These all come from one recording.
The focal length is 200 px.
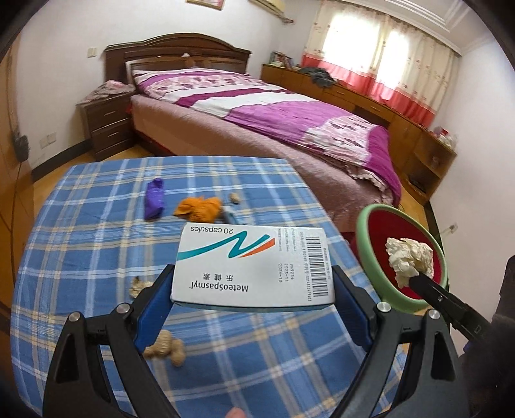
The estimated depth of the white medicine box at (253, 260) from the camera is 0.10 m.
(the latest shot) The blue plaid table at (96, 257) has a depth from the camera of 0.20 m.
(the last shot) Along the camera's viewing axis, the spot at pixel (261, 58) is 2.63 m out.
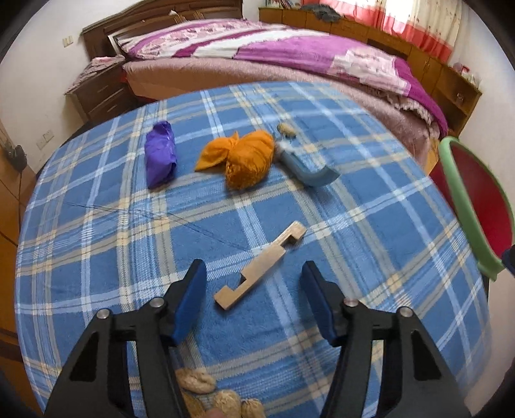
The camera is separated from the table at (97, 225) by 0.14 m.
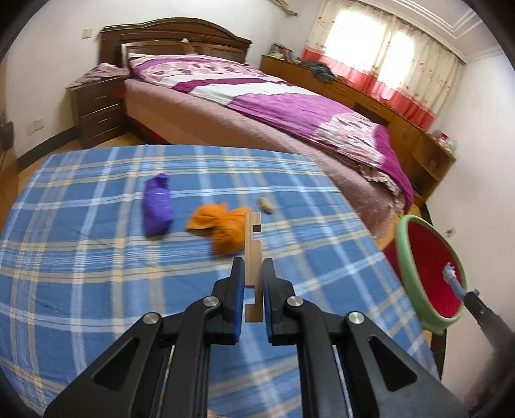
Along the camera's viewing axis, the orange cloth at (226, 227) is 0.19 m out.
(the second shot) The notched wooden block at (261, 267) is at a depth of 0.12 m.
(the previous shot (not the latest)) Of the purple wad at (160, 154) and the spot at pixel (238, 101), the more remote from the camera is the spot at pixel (238, 101).
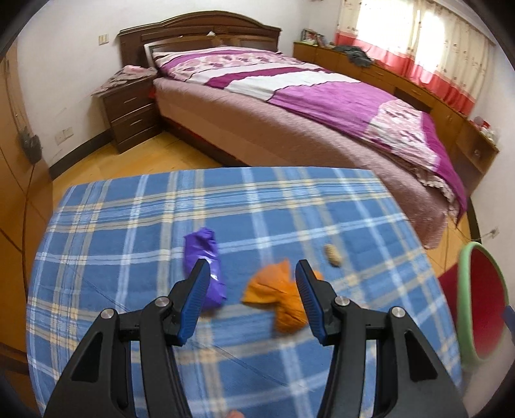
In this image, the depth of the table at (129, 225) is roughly 0.20 m.
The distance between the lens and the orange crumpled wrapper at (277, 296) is 0.16 m.
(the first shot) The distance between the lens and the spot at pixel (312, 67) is 2.50 m.
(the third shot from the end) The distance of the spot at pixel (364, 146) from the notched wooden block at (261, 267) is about 0.19 m.
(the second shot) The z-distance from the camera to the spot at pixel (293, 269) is 0.13 m.
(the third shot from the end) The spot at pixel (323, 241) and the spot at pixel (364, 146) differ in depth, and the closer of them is the spot at pixel (323, 241).
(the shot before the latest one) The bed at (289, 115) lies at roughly 0.76 m from the camera.
